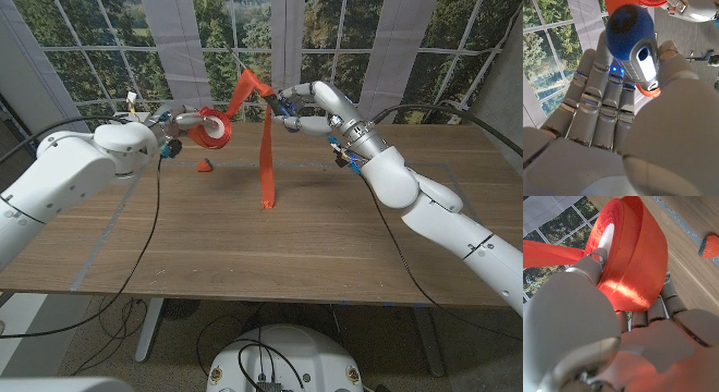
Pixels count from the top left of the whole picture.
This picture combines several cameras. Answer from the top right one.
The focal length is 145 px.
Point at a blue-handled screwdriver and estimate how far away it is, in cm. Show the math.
Location: (633, 50)
Edge pixels: (608, 49), (656, 46)
Size in pixels = √((656 − 608)² + (49 − 46)²) = 48 px
Real size ≈ 3.1 cm
Distance = focal length × real size / size in pixels = 145 × 3.1 / 48 = 9.4 cm
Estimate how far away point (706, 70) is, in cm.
182.1
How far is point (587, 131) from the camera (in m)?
0.10
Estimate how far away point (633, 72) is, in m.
0.11
